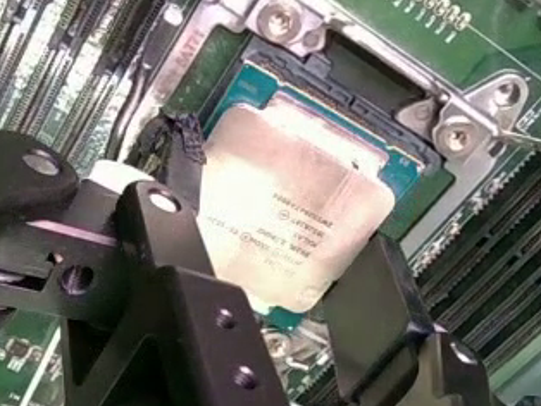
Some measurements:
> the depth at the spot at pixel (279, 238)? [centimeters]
15.7 cm
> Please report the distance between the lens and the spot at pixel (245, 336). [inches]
3.4 in
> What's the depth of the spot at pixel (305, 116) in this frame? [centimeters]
14.9 cm
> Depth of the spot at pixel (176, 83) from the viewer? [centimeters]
14.8 cm
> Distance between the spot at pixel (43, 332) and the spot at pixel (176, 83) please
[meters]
0.082 m
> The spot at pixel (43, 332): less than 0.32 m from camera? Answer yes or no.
Yes
